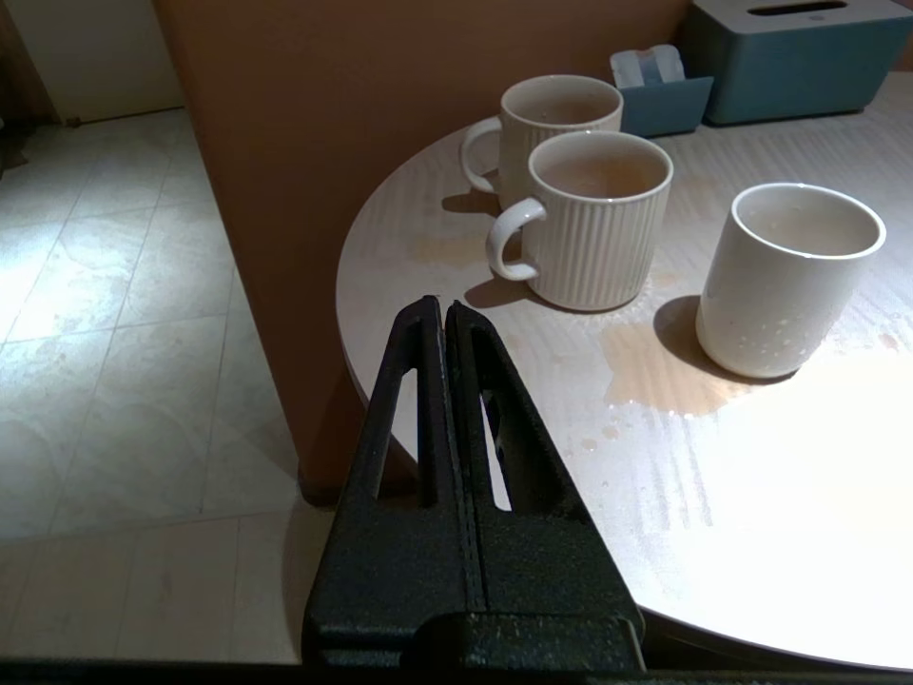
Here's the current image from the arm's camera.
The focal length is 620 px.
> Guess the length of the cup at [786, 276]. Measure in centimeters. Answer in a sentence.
It measures roughly 12.1 cm.
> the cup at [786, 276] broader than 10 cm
Nope
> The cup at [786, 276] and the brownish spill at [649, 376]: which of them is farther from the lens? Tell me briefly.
the brownish spill
